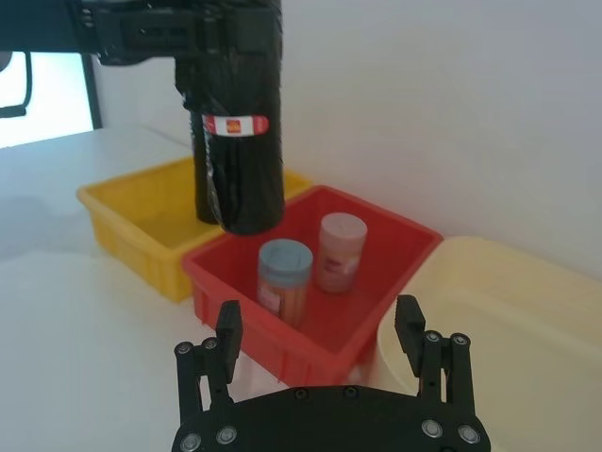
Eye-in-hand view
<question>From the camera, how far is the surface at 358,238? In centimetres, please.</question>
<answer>39</answer>
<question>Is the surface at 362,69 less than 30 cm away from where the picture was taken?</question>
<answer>no</answer>
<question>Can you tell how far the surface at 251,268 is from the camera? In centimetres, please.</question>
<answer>43</answer>
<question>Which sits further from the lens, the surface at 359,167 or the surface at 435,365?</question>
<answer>surface at 359,167</answer>
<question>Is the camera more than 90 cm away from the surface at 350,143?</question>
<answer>no</answer>
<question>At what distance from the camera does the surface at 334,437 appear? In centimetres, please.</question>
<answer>10</answer>
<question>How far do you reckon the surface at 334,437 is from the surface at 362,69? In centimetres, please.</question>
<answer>48</answer>
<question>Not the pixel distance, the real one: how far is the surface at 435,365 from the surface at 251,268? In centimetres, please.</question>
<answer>31</answer>
